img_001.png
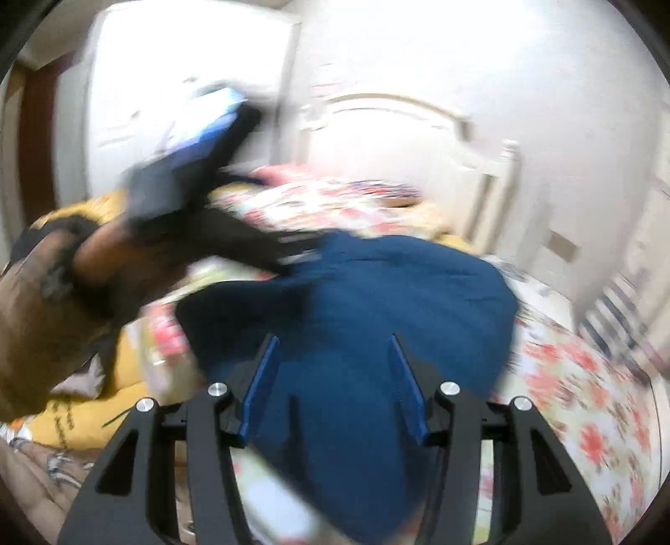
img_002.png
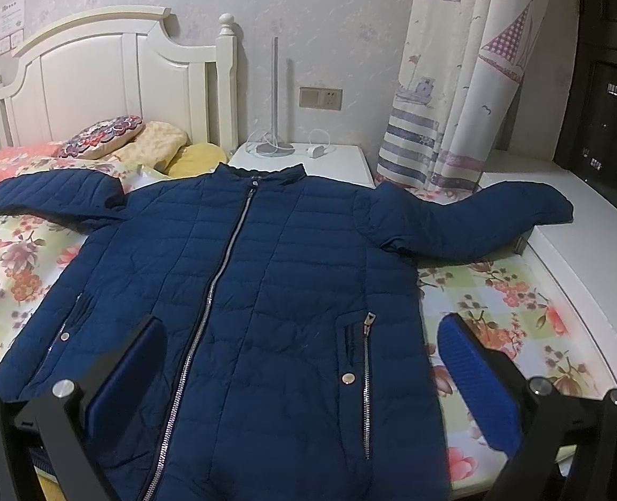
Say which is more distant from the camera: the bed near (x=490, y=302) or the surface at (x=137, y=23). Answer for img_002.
the surface at (x=137, y=23)
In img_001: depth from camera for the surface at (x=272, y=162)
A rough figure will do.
about 223 cm
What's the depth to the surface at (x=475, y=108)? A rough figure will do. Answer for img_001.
about 93 cm
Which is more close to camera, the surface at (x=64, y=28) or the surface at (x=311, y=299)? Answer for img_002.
the surface at (x=311, y=299)
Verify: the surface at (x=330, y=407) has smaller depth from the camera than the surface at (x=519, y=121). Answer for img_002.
yes
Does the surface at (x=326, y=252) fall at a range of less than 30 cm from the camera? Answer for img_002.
no
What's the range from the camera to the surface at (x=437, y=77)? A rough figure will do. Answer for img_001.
about 99 cm
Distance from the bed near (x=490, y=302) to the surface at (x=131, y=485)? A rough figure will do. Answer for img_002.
about 50 cm
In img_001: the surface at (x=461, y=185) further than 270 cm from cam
no
